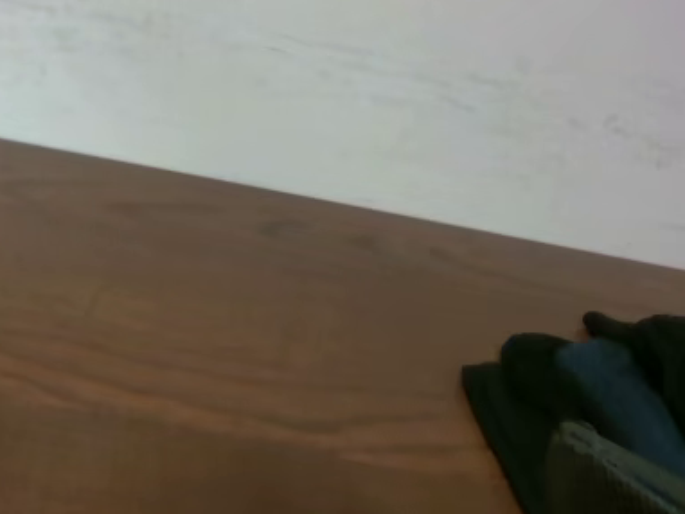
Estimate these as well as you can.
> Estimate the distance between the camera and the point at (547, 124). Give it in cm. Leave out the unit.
60.2
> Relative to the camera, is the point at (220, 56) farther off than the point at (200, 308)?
Yes
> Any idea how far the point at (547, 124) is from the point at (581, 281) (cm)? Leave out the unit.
15.6
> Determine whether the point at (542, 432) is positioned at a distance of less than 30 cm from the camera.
No
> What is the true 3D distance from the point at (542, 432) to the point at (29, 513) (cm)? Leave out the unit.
29.3
